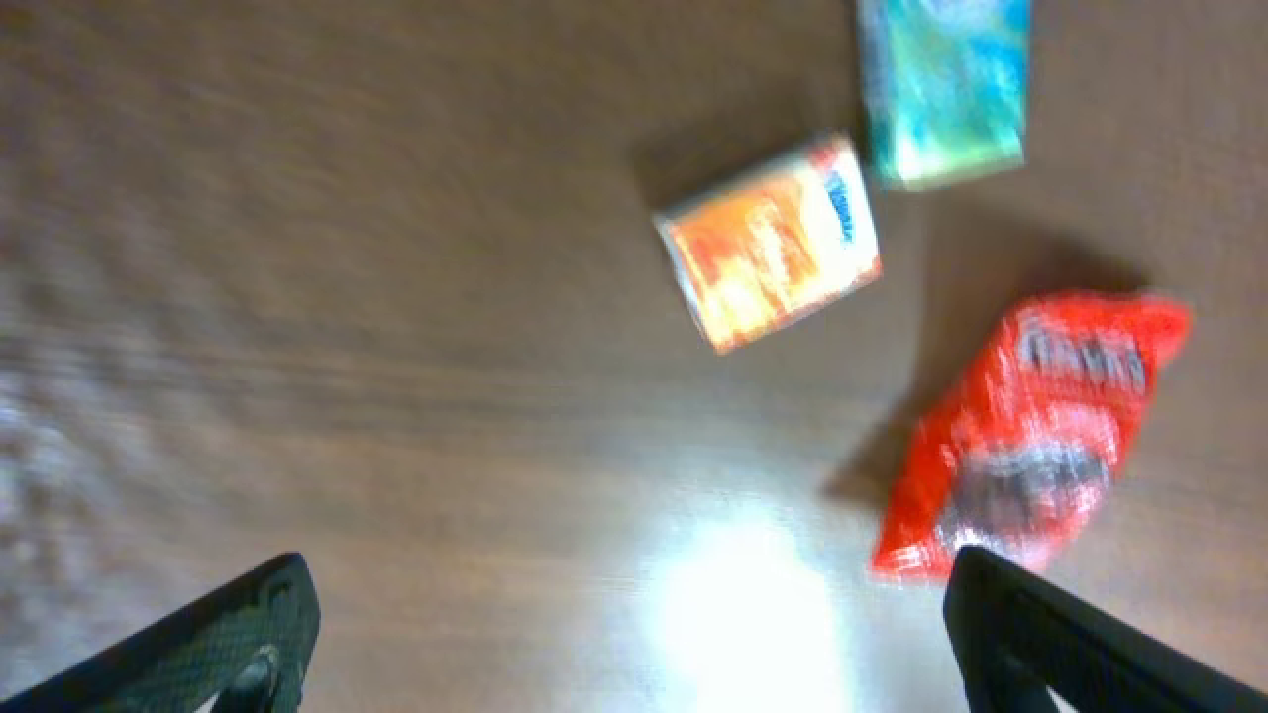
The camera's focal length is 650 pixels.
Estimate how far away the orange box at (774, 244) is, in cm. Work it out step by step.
Real size ≈ 7.7 cm
Edge pixels: (683, 288), (866, 202)
Size in pixels = √((866 - 683)² + (288 - 202)²) = 202 px
Distance from the camera = focal length · real size / size in pixels = 650 · 7.7 / 202 = 24.8 cm
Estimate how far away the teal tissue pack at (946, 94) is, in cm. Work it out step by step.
Real size ≈ 5.9 cm
Edge pixels: (864, 94), (1025, 94)
Size in pixels = 1025 - 864 = 161 px
Distance from the camera = focal length · real size / size in pixels = 650 · 5.9 / 161 = 23.8 cm
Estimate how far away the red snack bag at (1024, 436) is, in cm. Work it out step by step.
Real size ≈ 8.9 cm
Edge pixels: (944, 398), (1114, 479)
Size in pixels = √((1114 - 944)² + (479 - 398)²) = 188 px
Distance from the camera = focal length · real size / size in pixels = 650 · 8.9 / 188 = 30.8 cm
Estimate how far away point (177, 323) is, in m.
0.23
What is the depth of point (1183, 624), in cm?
40.2
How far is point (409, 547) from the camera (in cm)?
28.0
